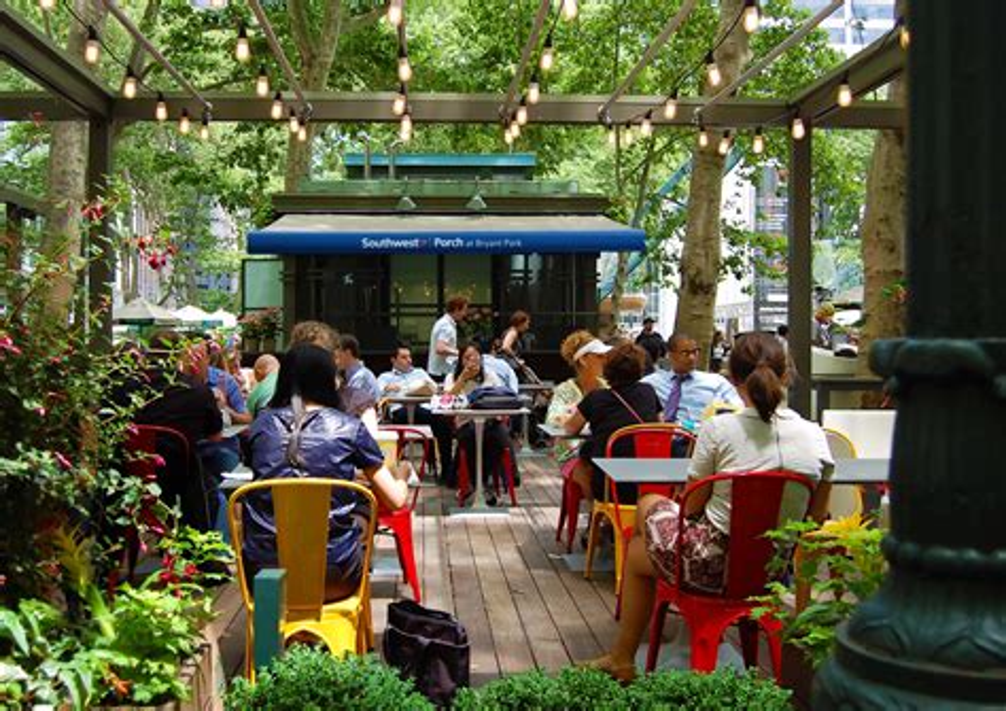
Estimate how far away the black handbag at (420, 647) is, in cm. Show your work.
Endpoints: (437, 609), (437, 708)
Actual span ≈ 32.4 cm
Span in the image = 708 − 609 = 99 px
Focal length ≈ 1290 px
Distance = focal length × actual span / span in the image = 1290 × 32.4 / 99 = 422.2 cm
